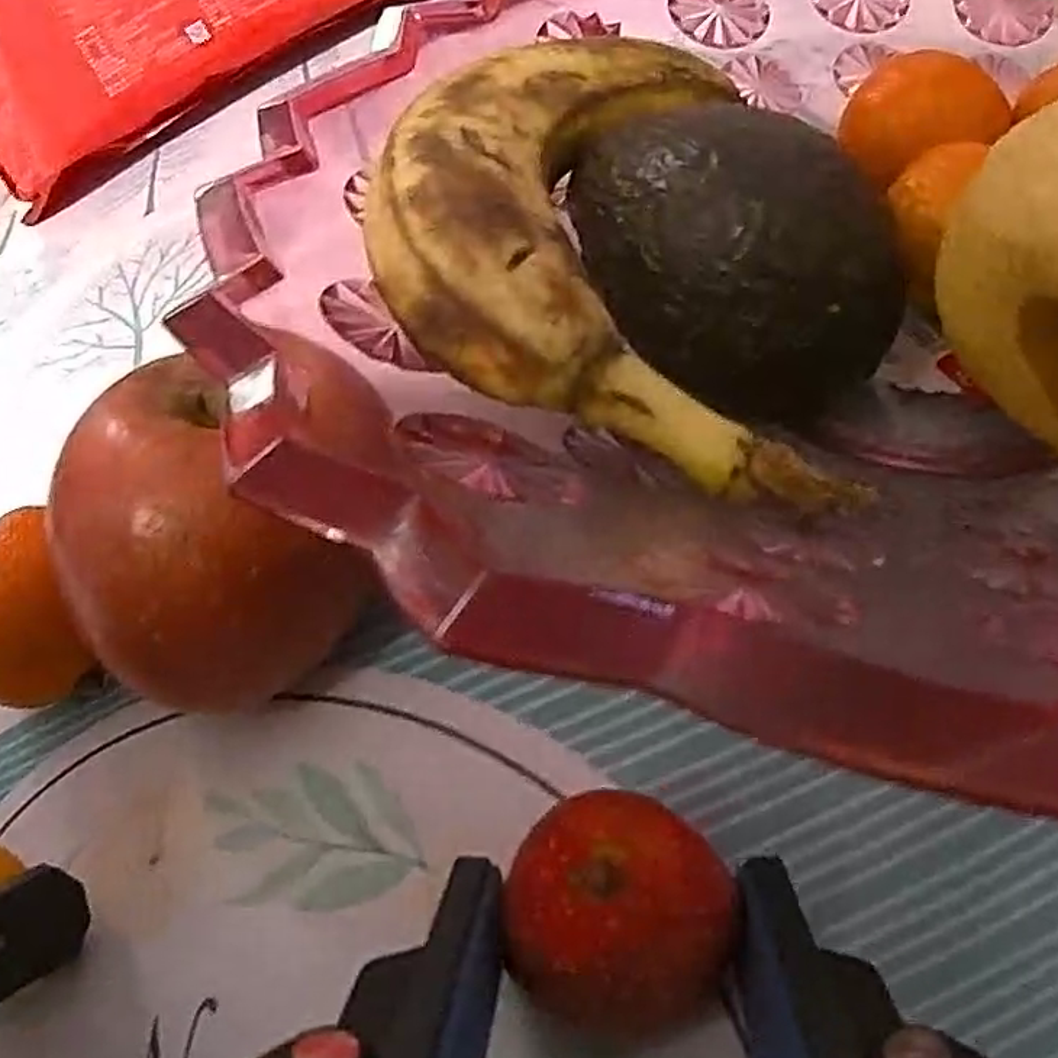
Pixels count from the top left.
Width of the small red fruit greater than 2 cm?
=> yes
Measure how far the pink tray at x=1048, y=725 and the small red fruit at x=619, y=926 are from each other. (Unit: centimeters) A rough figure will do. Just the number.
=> 6
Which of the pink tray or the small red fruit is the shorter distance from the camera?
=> pink tray
